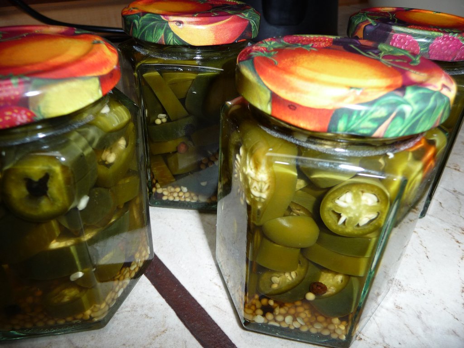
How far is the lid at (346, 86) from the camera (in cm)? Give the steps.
Opposite edges: (235, 73), (455, 98)
Real size ≈ 6.7 cm
Size in the image = √((455 − 235)² + (98 − 73)²) = 221 px
Focal length ≈ 380 px
Distance = focal length × real size / size in the image = 380 × 6.7 / 221 = 11.5 cm
